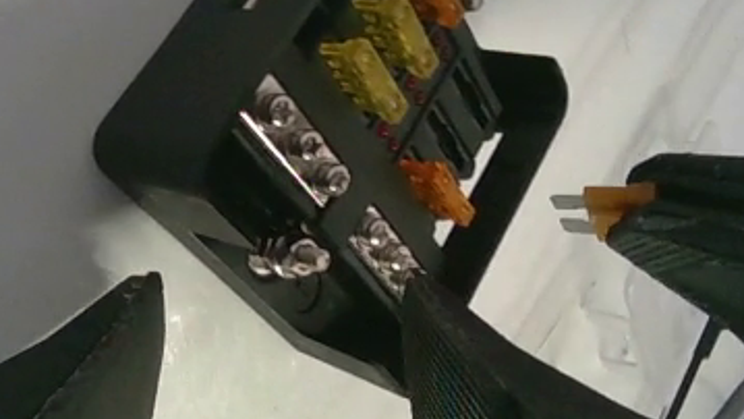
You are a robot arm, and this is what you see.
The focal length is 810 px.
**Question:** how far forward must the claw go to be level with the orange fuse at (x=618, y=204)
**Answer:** Something like 0.8 cm.

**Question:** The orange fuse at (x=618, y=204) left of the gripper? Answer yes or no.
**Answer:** No.

